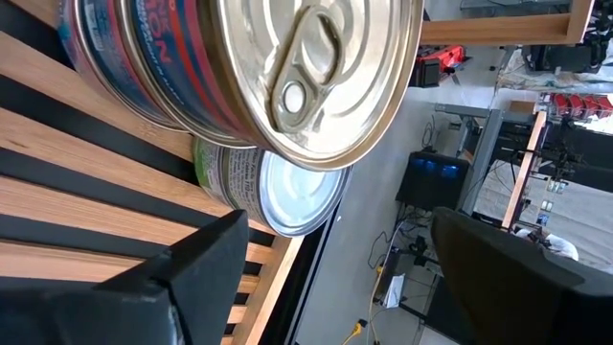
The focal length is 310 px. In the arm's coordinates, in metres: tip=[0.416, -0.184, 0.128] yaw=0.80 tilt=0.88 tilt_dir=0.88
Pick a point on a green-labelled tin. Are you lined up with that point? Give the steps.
Green-labelled tin: pixel (259, 182)
Spot straight below the gripper: (164, 163)
Error right in the image: about 0.018 m
Error up in the image: about -0.002 m
Image right, in the arm's axes = (cos(yaw), sin(yaw)) = (cos(0.80), sin(0.80)) = (0.697, 0.717)
Image up, in the arm's axes = (-sin(yaw), cos(yaw)) = (-0.717, 0.697)
Move = error right * image right + error up * image up = 0.018 * (0.697, 0.717) + (-0.002) * (-0.717, 0.697) = (0.014, 0.012) m
Target = tip + move = (0.416, -0.184) + (0.014, 0.012) = (0.430, -0.172) m
Distance to move = sqrt(0.014^2 + 0.012^2) = 0.018 m
Lined up (within 0.02 m)? 0.018 < 0.02, so yes
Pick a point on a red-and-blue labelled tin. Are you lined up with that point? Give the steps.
Red-and-blue labelled tin: pixel (278, 66)
Spot straight below the gripper: (164, 163)
Error right in the image: about -0.027 m, after correcting for the viewing angle (in raw pixels, the point is right of the landing spot)
Error up in the image: about 0.052 m
Image right, in the arm's axes = (cos(yaw), sin(yaw)) = (cos(0.80), sin(0.80)) = (0.697, 0.717)
Image up, in the arm's axes = (-sin(yaw), cos(yaw)) = (-0.717, 0.697)
Move = error right * image right + error up * image up = -0.027 * (0.697, 0.717) + 0.052 * (-0.717, 0.697) = (-0.056, 0.017) m
Target = tip + move = (0.416, -0.184) + (-0.056, 0.017) = (0.360, -0.167) m
Distance to move = sqrt((-0.056)^2 + 0.017^2) = 0.059 m
Lined up (within 0.02 m)? 0.059 >= 0.02, so no
